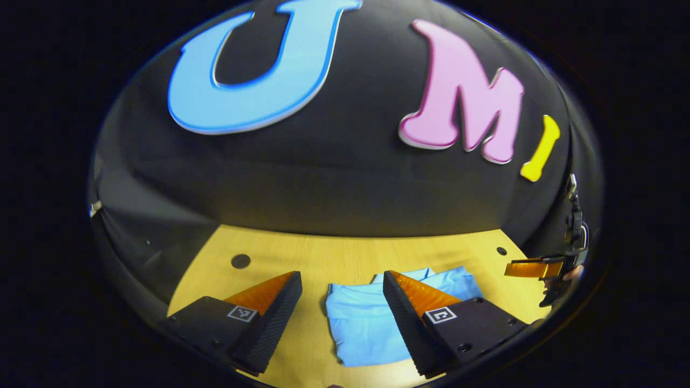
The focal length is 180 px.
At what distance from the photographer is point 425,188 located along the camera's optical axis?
346 millimetres

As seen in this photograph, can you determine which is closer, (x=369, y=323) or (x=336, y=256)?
(x=369, y=323)

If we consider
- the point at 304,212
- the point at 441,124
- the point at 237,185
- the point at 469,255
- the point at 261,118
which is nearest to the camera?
the point at 261,118

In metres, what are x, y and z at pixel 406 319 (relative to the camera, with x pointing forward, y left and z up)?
(0.073, -0.034, -0.081)

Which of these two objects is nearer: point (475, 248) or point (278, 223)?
point (278, 223)

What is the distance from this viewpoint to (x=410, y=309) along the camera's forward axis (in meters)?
0.076

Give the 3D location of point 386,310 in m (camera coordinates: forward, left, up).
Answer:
(0.276, -0.076, -0.257)

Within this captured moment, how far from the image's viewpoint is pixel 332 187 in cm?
32.6

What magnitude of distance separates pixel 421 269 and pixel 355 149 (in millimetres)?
366

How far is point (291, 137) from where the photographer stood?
24.5 cm

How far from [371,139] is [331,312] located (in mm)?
364

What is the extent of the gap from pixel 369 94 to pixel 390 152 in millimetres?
117

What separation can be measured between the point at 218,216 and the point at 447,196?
583 millimetres

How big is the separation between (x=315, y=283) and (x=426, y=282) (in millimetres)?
258

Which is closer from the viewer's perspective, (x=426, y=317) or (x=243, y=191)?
(x=426, y=317)

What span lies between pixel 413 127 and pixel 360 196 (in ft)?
0.597

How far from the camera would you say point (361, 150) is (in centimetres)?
27.3

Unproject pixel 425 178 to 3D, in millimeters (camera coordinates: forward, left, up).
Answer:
(326, -154, 44)

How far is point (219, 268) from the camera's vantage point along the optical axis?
30.6 cm

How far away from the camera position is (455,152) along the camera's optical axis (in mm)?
284

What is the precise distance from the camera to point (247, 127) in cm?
20.9

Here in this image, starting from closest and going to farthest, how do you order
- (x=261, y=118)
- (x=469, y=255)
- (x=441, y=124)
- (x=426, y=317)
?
(x=426, y=317) < (x=261, y=118) < (x=441, y=124) < (x=469, y=255)

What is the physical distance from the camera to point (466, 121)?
23.5cm
